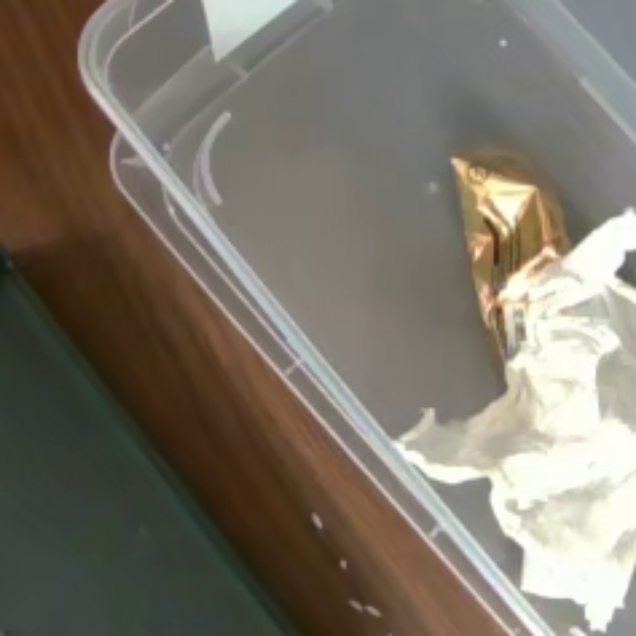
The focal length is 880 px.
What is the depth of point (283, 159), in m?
0.361
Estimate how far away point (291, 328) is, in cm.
25.2
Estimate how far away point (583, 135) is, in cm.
37.0
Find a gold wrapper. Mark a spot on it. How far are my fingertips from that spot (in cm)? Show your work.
Where the fingertips would meet: pixel (306, 601), depth ≈ 9.5 cm
Gold wrapper: pixel (511, 210), depth ≈ 33.3 cm
Ahead = object depth − fingertip depth = 33.3 − 9.5 = 23.8 cm
Right of the fingertips ≈ 7.6 cm
Down from the fingertips ≈ -6.5 cm
Total distance = √(ahead² + right² + down²) = √(23.8² + 7.6² + (-6.5)²) = 25.8 cm
